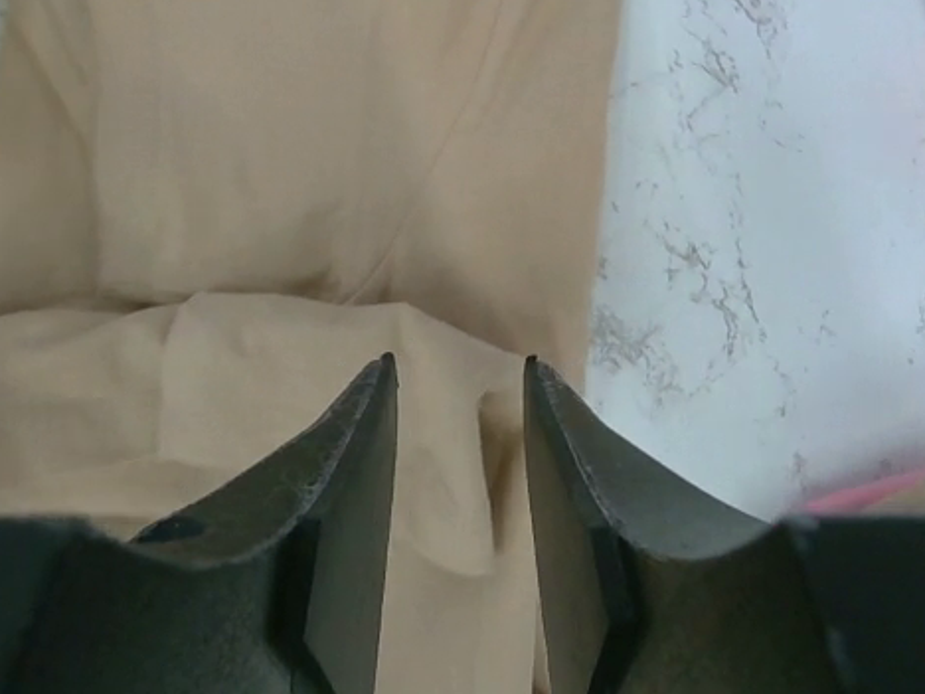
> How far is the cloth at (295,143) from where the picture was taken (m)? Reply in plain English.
It's roughly 0.297 m from the lens.
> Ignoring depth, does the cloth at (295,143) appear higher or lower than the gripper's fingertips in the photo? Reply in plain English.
In the photo, the cloth at (295,143) appears higher than the gripper's fingertips.
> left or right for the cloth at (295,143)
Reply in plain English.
The answer is left.
